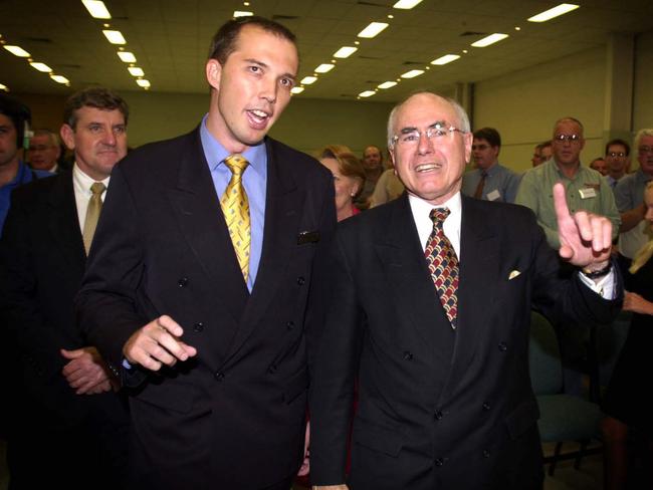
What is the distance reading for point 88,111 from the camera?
8.20 feet

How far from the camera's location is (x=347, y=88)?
18.3 m

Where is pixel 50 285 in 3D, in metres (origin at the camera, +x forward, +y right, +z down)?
(2.20, -1.13, 0.17)

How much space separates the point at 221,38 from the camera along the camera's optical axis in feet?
5.51

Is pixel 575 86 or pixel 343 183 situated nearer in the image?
pixel 343 183

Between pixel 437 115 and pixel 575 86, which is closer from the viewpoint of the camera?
pixel 437 115

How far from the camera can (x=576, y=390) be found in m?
3.49

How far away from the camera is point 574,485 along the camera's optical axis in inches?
130

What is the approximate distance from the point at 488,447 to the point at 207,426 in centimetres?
82

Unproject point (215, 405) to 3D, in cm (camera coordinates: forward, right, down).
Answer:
(153, -32, 46)

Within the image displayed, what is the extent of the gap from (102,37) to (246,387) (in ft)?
39.2

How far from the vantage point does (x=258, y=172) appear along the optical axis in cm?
173

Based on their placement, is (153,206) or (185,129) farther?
(185,129)

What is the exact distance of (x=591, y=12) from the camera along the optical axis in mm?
9453

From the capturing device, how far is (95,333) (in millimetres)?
1467

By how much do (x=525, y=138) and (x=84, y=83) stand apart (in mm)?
14113

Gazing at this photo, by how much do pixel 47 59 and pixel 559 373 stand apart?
14.7 meters

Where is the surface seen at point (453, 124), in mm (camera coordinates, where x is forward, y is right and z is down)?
(1789, 425, -404)

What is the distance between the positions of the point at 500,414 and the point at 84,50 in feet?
45.2

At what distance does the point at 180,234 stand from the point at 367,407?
768 mm

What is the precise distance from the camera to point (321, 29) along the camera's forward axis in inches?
418

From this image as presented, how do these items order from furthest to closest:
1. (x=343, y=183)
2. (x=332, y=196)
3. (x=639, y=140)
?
(x=639, y=140), (x=343, y=183), (x=332, y=196)

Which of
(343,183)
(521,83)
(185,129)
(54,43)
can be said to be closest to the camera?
(343,183)
